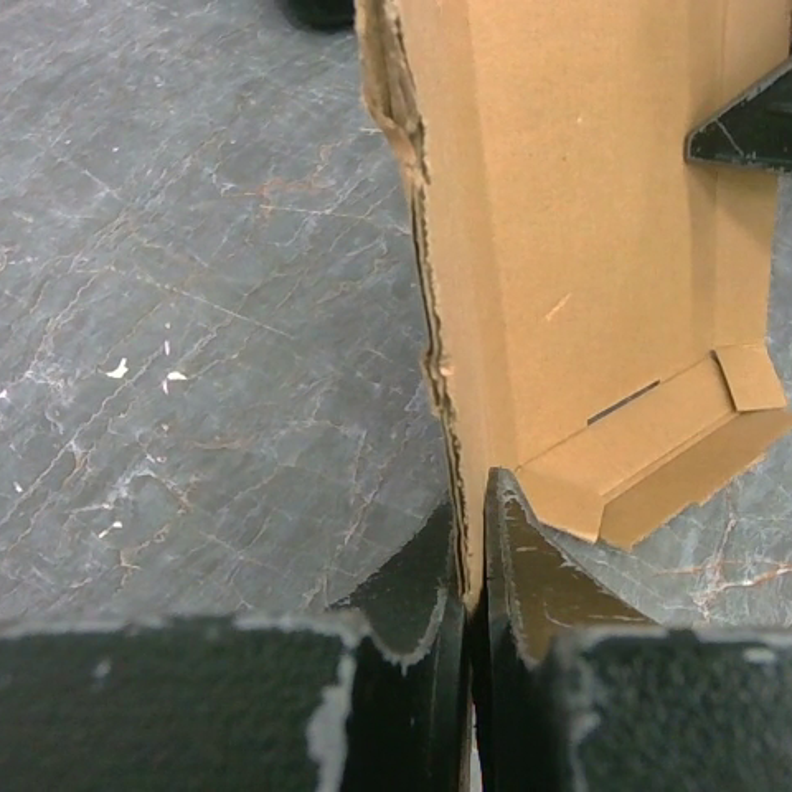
(1) Which side of the frame should the arm head for if it wants to avoid the cardboard at (x=594, y=243): right or left? Return JSON.
Solution: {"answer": "left"}
(2) Would rotating the camera to the left push the cardboard at (x=594, y=243) further from the centre of view? Return JSON.
Solution: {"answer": "yes"}
